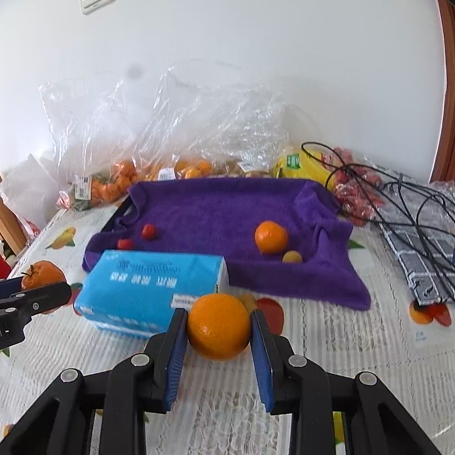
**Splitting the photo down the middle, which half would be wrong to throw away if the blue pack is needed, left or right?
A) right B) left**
B)

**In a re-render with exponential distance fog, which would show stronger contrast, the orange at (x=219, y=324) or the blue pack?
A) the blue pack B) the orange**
B)

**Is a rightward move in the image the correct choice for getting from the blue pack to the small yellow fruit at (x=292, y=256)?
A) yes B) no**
A)

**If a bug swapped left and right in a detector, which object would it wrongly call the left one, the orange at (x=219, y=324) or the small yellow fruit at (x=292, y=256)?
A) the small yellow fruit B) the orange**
A)

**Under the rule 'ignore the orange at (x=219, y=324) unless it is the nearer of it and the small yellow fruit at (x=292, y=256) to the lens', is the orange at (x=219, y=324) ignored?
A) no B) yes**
A)

